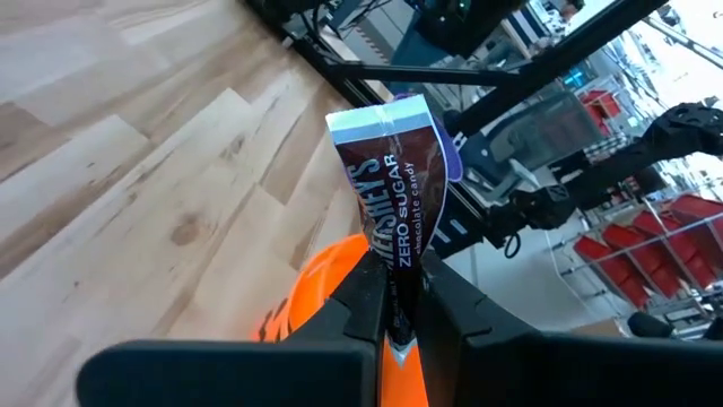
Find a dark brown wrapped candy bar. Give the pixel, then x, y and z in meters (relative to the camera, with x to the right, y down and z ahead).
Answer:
[394, 193], at (0.008, -0.003, 0.090)

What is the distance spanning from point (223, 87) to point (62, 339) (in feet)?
1.019

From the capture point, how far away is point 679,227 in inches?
135.71

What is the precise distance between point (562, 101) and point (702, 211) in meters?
2.413

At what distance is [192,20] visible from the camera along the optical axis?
17.90 inches

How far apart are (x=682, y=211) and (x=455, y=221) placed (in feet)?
13.252

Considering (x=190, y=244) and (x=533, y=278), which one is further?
(x=533, y=278)

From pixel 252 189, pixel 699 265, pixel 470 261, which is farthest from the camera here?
pixel 699 265

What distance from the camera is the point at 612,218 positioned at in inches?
166.36

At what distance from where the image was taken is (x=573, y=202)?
668 millimetres

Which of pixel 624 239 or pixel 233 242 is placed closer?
pixel 233 242

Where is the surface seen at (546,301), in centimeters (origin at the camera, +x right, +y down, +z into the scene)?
(175.8, 91.2, 350.5)

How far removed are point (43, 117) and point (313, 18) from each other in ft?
1.539

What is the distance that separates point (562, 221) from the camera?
0.700 meters

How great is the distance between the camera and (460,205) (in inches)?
29.44

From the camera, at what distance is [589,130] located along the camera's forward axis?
83.01 inches

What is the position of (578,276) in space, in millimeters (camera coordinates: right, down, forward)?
(2403, 779, 4055)

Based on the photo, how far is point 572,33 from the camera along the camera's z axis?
524mm
